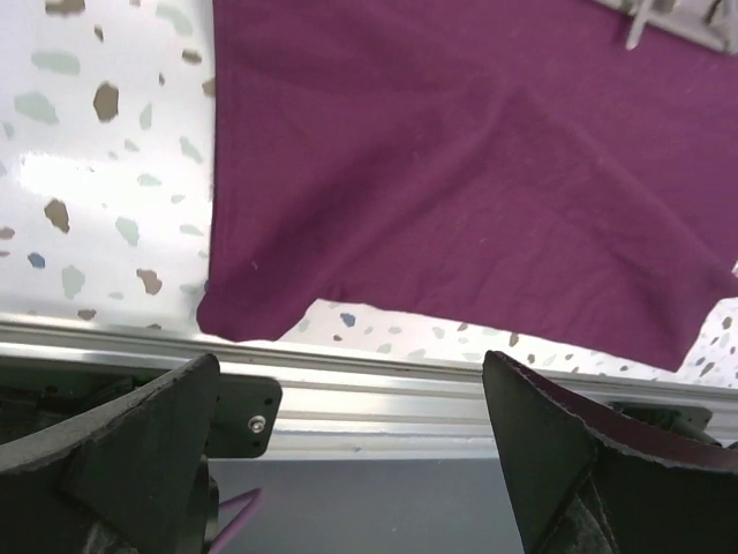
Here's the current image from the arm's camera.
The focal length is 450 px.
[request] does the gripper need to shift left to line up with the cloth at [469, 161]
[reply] no
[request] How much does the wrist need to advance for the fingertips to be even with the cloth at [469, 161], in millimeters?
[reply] 215 millimeters
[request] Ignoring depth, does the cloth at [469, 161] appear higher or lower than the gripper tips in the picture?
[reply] higher
